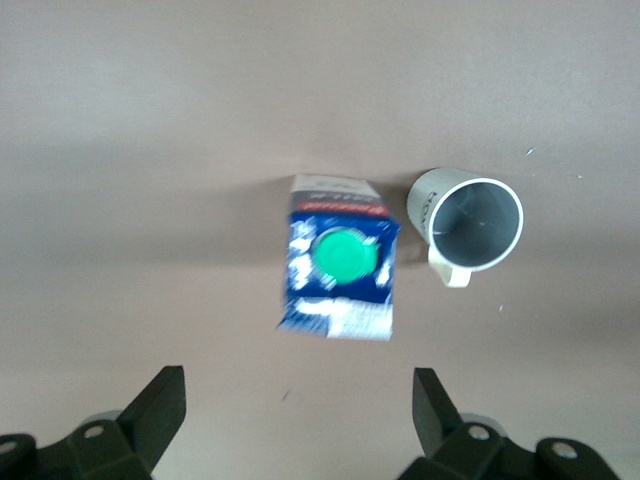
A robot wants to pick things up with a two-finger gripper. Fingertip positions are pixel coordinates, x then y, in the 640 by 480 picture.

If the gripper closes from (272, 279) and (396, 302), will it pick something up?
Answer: Yes

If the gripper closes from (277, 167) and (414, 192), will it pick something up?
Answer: No

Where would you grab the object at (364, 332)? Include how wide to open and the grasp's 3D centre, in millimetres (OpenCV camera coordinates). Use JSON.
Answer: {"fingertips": [[271, 257], [402, 267]], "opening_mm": 86, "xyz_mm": [9, 12, 253]}

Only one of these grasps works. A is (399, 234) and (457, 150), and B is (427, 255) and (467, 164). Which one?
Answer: B

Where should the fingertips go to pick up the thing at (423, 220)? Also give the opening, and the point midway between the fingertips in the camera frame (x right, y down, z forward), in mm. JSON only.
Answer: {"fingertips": [[417, 237], [467, 167]], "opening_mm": 90, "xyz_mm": [128, -44, 417]}

